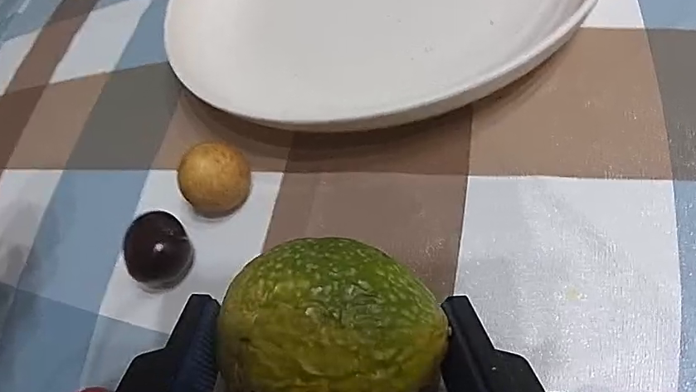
Suppose a light puff of air blows the bumpy green fruit at (329, 347) slightly toward the camera's left. Do the bumpy green fruit at (329, 347) and the small tan fruit at (213, 177) end up closer together or further apart?
[A] further apart [B] closer together
[B]

On the horizontal interval spanning the centers of the bumpy green fruit at (329, 347) and the small tan fruit at (213, 177), which end, left or right, is the small tan fruit at (213, 177) at?
[A] left [B] right
[A]

When rendering a z-buffer whose values increase with distance from the camera, which has the larger value, the small tan fruit at (213, 177) or the bumpy green fruit at (329, 347)?
[A] the bumpy green fruit [B] the small tan fruit
[B]

Towing the bumpy green fruit at (329, 347) and the small tan fruit at (213, 177) away from the lens together, is the small tan fruit at (213, 177) the trailing one?
[A] yes [B] no
[B]

To keep the dark plum at (158, 247) in view, which half of the photo should you cover, the left or right?
[A] left [B] right
[B]

